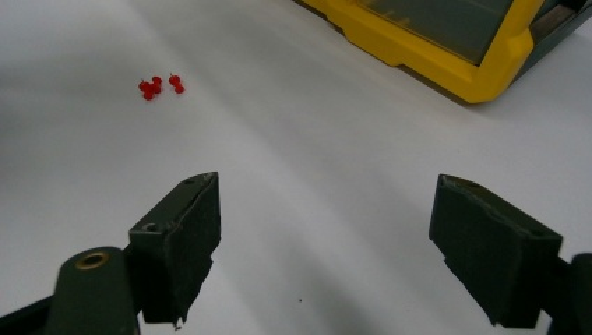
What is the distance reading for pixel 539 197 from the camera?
0.171 meters

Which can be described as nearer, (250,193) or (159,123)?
(250,193)

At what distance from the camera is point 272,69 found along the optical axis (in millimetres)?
253

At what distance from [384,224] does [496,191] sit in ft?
0.228

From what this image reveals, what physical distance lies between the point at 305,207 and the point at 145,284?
11.8 cm

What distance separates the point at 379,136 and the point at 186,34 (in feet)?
0.710

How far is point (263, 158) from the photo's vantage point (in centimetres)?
20.1

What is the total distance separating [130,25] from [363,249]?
321 millimetres

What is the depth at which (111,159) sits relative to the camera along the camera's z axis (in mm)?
211

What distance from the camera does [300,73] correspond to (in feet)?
0.809

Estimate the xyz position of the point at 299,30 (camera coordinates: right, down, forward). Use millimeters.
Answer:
(3, -128, 282)

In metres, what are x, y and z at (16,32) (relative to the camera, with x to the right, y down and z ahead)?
(-0.297, -0.143, 0.321)

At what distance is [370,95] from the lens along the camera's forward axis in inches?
8.91

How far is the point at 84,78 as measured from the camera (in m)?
0.268

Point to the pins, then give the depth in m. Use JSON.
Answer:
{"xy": [158, 85], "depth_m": 0.246}

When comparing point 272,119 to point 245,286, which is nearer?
point 245,286

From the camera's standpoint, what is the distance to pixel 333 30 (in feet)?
0.912

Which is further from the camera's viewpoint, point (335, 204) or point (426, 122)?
point (426, 122)
